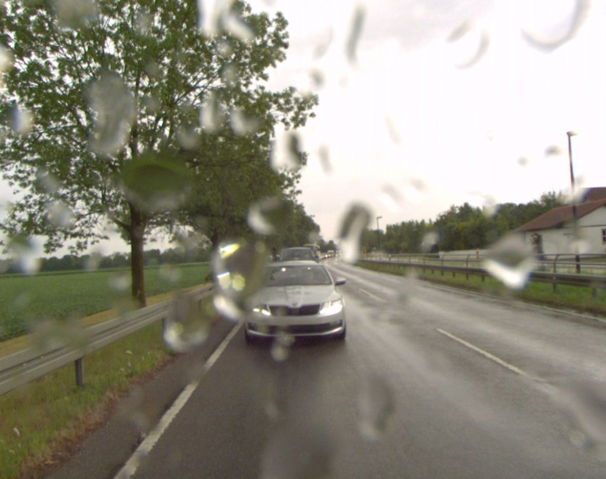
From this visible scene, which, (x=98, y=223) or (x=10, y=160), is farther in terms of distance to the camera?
(x=98, y=223)

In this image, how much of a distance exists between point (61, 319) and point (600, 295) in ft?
74.2

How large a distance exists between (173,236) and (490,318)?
113 ft

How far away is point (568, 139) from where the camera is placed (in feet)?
59.4

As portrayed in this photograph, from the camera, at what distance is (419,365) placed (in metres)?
7.39

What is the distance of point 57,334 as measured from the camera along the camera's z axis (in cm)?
1888

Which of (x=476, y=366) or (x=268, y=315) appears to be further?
(x=268, y=315)

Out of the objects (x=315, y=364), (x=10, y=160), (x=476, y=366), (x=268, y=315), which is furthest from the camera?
(x=10, y=160)

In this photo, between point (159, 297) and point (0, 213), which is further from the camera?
point (159, 297)

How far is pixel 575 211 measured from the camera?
44587mm

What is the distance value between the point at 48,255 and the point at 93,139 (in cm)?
505

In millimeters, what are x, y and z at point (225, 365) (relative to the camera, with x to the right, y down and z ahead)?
(-1215, 1940, 7862)

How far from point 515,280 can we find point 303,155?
8.94 meters

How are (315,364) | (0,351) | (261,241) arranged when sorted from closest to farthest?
(315,364) → (0,351) → (261,241)

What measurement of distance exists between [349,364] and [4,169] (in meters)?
14.2

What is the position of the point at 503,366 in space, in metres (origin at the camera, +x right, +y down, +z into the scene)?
(2.75, 1.76, 7.17)

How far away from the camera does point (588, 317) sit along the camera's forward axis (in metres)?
12.1

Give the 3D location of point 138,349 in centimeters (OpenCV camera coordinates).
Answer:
(-305, 202, 937)

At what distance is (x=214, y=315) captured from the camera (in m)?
13.5

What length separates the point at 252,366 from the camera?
769cm

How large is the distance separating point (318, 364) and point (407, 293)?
1267 centimetres

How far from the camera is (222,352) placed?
29.1 ft

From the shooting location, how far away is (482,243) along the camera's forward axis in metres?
54.7
